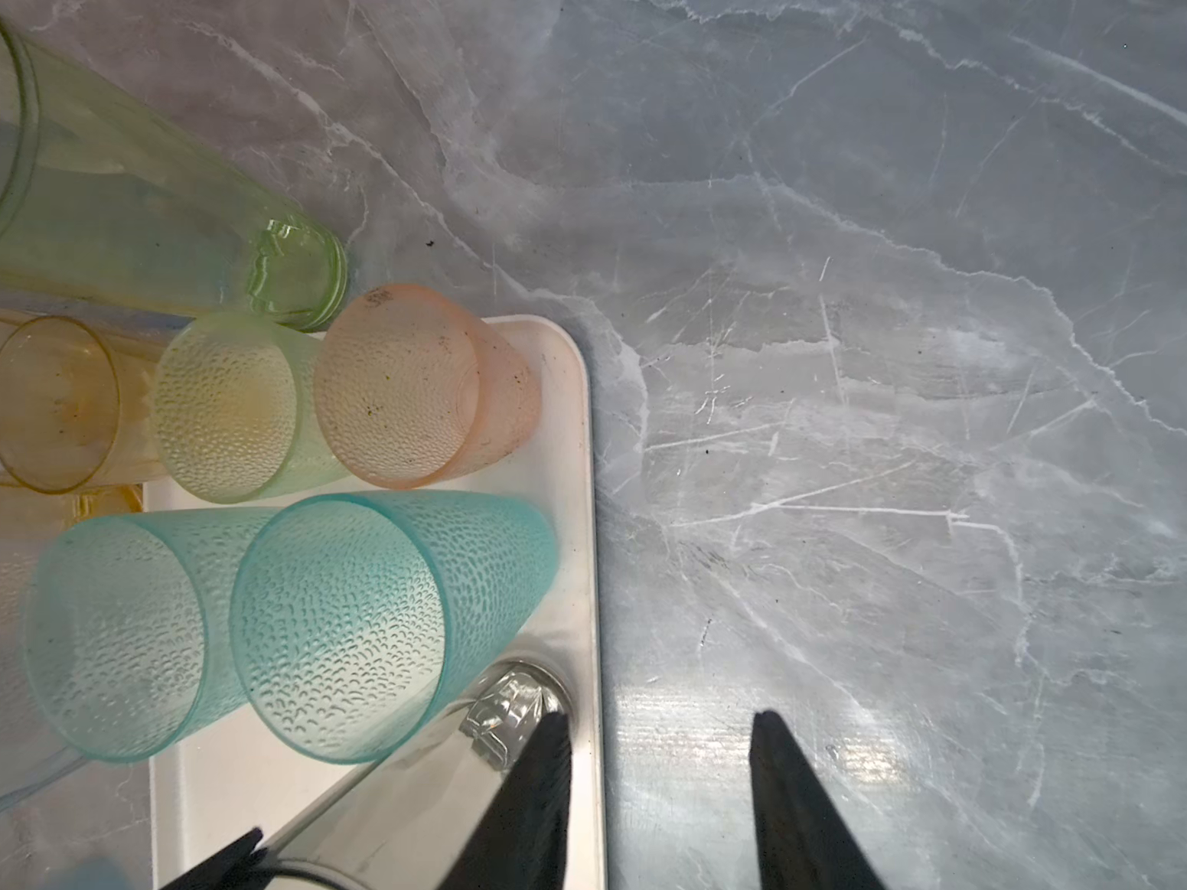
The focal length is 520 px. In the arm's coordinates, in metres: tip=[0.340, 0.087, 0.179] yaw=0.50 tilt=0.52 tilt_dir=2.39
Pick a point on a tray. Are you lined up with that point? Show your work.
Tray: pixel (229, 782)
Spot straight below the gripper: (723, 559)
Error right in the picture: about -0.287 m
Error up in the picture: about -0.129 m
Picture right, in the arm's axes = (cos(yaw), sin(yaw)) = (cos(0.50), sin(0.50)) = (0.878, 0.479)
Picture up, in the arm's axes = (-sin(yaw), cos(yaw)) = (-0.479, 0.878)
Move = error right * picture right + error up * picture up = -0.287 * (0.878, 0.479) + (-0.129) * (-0.479, 0.878) = (-0.190, -0.251) m
New position = tip + move = (0.340, 0.087) + (-0.190, -0.251) = (0.150, -0.164) m
Distance to move = sqrt((-0.190)^2 + (-0.251)^2) = 0.315 m
Lined up (within 0.02 m)? 0.315 >= 0.02, so no
